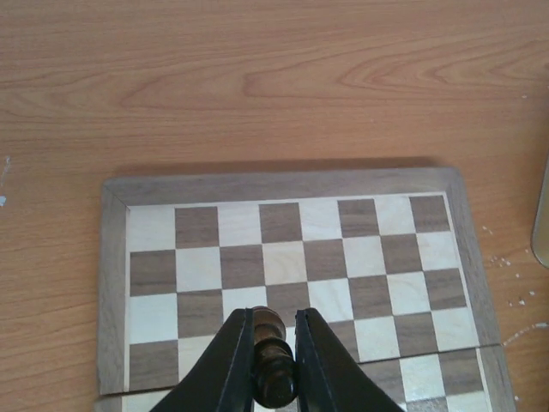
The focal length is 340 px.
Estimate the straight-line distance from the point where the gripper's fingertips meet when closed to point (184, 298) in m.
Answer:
0.149

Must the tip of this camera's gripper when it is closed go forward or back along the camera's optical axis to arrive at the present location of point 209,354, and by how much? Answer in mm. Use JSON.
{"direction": "back", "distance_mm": 28}

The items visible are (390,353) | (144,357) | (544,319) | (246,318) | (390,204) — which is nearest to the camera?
(246,318)

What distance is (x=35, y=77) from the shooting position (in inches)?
10.95

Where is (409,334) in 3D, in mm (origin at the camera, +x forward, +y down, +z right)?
(243, 93, 101)

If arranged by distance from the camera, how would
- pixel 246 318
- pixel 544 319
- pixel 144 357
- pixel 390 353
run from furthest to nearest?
pixel 544 319
pixel 390 353
pixel 144 357
pixel 246 318

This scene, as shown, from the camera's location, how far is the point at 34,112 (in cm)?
27.1

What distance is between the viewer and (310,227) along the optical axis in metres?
0.253

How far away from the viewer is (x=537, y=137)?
1.101 ft

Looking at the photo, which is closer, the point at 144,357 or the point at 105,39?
the point at 144,357

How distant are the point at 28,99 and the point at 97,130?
62mm

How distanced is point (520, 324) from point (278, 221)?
0.752 feet

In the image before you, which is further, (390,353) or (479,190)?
(479,190)

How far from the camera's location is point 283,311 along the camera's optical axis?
23.5 centimetres

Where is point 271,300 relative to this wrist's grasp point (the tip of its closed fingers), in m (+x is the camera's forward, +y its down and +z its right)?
(0.141, 0.031, -0.002)

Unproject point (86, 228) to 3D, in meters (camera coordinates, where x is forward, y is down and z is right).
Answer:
(0.254, 0.017, -0.142)

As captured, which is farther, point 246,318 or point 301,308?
point 301,308

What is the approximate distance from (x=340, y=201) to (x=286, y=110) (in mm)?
101

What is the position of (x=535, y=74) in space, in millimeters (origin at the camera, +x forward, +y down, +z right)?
(355, -142, 282)

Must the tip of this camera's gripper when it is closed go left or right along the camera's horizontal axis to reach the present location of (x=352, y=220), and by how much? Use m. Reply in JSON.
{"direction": "right", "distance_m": 0.061}

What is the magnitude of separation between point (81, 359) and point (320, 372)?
0.771 ft

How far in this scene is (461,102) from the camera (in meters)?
0.333

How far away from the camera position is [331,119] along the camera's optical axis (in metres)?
0.307

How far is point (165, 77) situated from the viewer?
0.966ft

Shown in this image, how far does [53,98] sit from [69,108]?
0.052ft

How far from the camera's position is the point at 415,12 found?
353 mm

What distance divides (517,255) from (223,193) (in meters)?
0.269
